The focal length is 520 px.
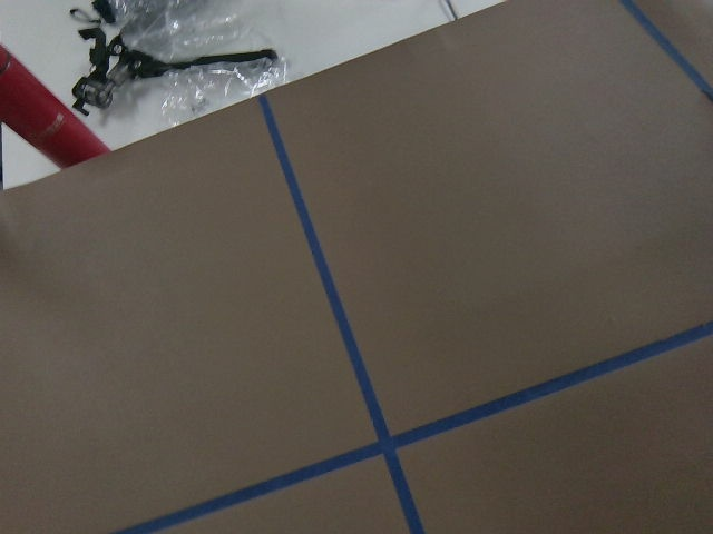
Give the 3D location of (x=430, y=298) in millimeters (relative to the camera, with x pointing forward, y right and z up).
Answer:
(437, 62, -24)

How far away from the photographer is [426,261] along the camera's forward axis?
451mm

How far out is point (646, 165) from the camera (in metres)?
0.454

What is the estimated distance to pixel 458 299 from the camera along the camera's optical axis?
0.433 metres

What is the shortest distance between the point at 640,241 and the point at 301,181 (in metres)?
0.303

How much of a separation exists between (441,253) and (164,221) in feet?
0.884

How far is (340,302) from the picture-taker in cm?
44.8

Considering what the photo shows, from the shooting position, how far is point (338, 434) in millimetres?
404

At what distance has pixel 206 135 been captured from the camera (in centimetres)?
53.9

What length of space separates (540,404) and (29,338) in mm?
451

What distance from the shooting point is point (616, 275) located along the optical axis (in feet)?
1.378

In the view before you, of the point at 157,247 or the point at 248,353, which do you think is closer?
the point at 248,353

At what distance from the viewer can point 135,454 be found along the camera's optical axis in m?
0.423

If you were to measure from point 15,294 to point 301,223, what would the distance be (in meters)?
0.286

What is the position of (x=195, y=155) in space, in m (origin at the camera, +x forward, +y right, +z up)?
(0.531, -0.165, 0.118)

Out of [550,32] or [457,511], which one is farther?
[550,32]

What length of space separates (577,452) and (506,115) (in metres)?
0.306

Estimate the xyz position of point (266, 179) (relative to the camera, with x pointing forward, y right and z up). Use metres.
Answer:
(0.506, -0.088, 0.088)

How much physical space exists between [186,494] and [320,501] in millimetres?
107

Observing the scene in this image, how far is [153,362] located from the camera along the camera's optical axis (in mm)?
452

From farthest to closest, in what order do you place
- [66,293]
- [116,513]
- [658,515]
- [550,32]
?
[550,32], [66,293], [116,513], [658,515]

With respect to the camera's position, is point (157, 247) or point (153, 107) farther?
point (153, 107)

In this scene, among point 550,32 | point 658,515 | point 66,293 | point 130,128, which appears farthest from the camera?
point 130,128
